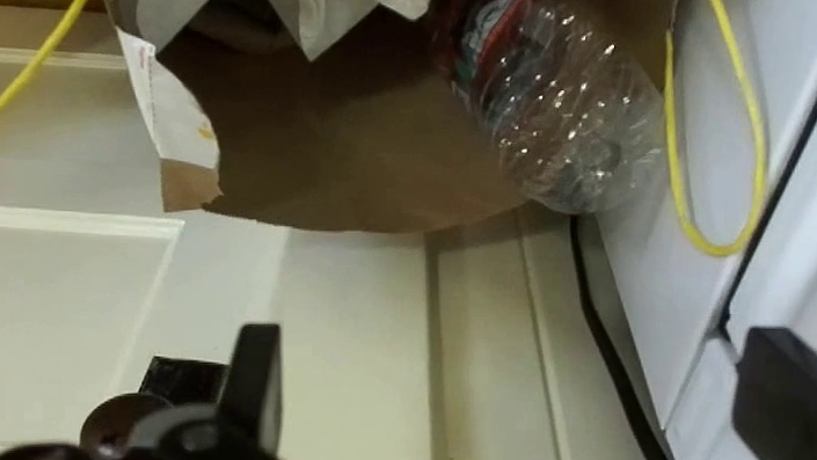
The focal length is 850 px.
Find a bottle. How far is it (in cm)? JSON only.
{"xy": [557, 93], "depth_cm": 42.6}
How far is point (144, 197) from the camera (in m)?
0.80
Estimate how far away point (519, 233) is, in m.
0.57
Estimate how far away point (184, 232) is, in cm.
75.0
